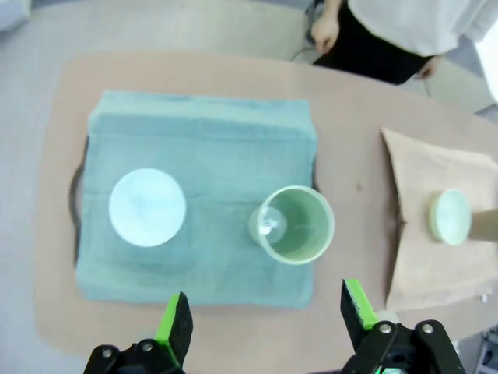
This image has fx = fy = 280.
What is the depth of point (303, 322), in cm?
48.8
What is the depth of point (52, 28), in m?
1.195
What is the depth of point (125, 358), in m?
0.087
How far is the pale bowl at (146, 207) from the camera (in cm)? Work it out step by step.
Physical size ≈ 12.4 cm
Edge pixels: (147, 168), (147, 246)
Size in the image = 246 - 168 = 78 px
Depth = focal length · physical size / size in the image = 280 · 12.4 / 78 = 44.5 cm
